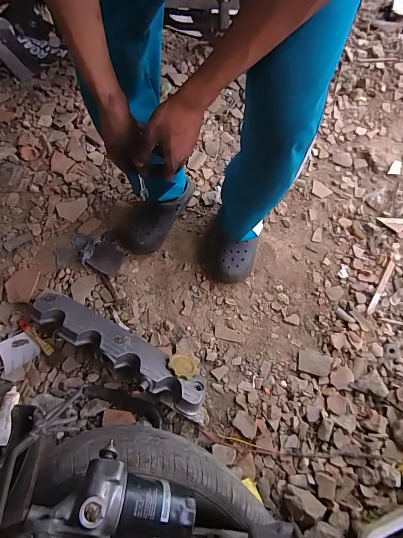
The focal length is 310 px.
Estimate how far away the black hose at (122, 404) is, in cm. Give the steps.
Opposite edges: (85, 387), (162, 422)
Physical size ≈ 20.9 cm
Size in the image = √((162 − 85)² + (422 − 387)²) = 85 px
Depth = focal length × physical size / size in the image = 310 × 20.9 / 85 = 76.2 cm
